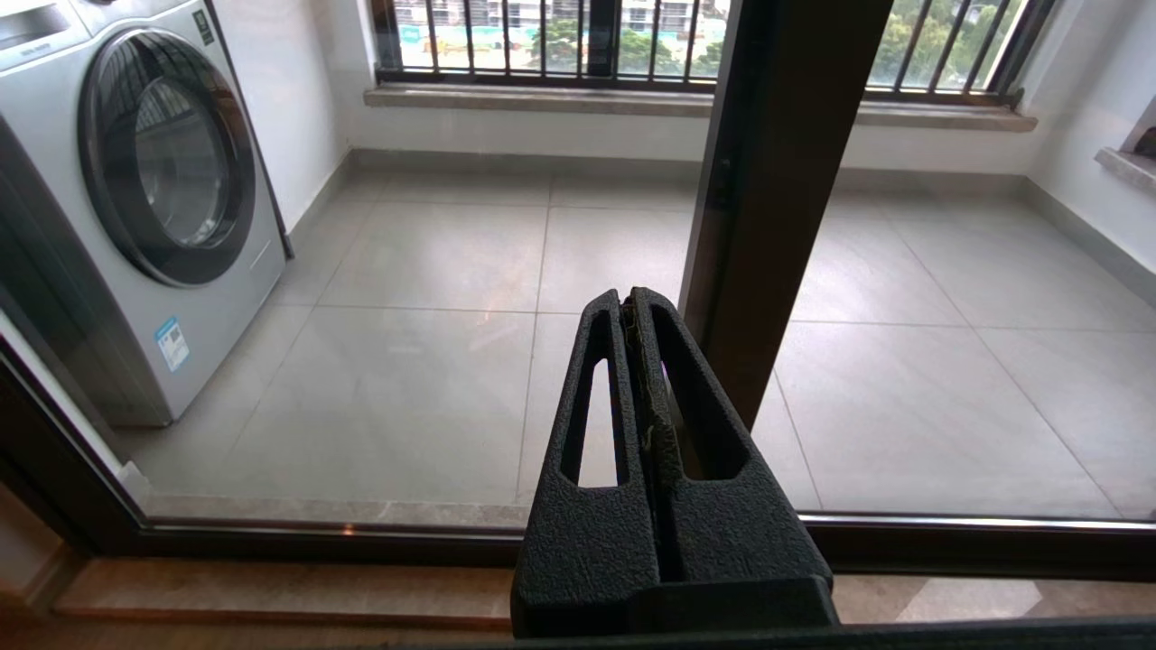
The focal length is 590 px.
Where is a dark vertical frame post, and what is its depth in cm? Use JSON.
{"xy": [767, 198], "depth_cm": 55.8}
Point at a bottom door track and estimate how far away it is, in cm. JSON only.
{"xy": [360, 543], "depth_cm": 103.7}
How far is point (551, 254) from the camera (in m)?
1.81
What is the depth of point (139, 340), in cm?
110.0
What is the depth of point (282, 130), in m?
1.68
